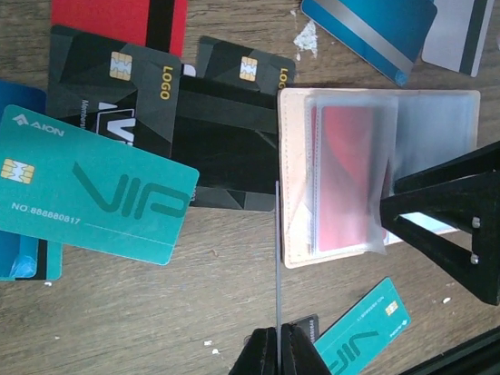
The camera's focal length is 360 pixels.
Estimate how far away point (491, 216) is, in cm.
15.6
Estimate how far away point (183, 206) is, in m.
0.186
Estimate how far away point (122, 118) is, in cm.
16.5
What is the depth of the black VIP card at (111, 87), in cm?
16.3
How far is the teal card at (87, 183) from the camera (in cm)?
17.0
